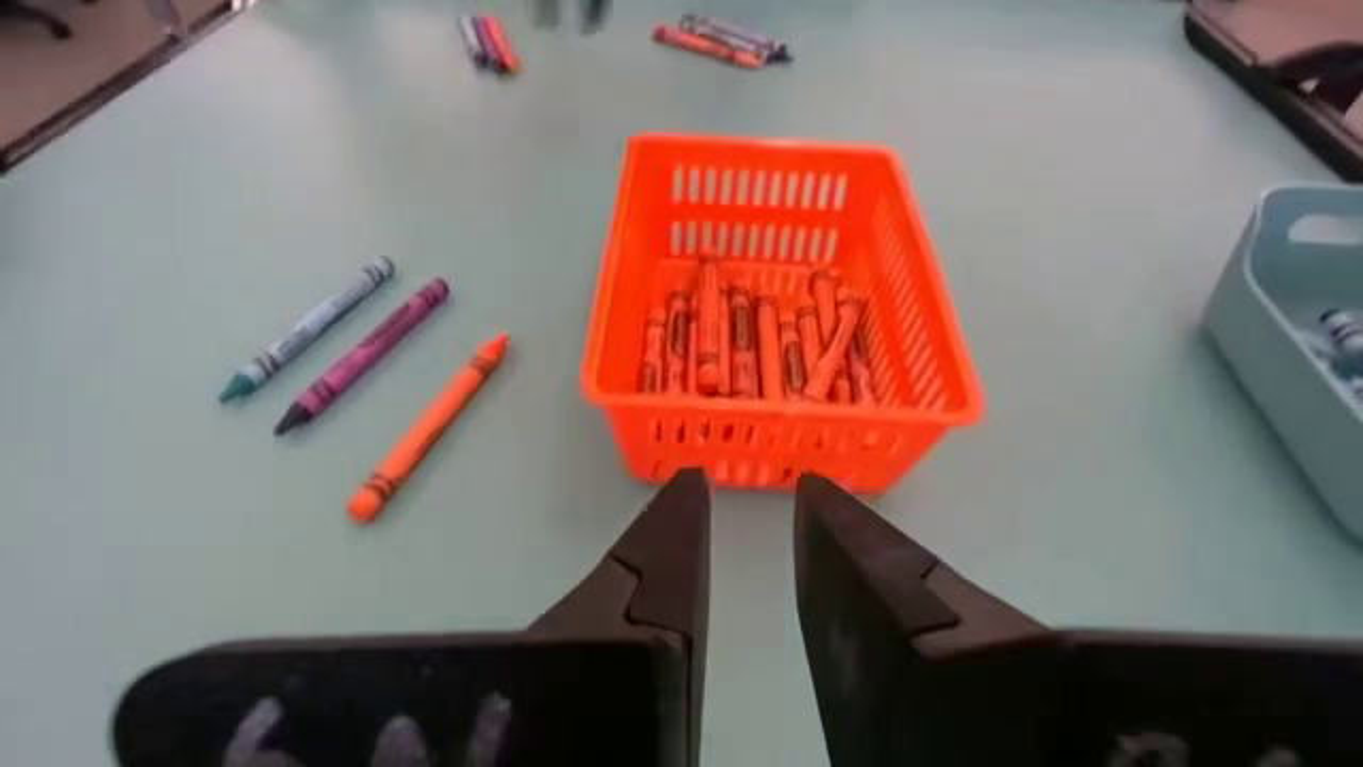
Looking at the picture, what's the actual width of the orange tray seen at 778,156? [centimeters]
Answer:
11.4 cm
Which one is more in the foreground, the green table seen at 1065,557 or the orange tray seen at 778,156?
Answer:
The green table
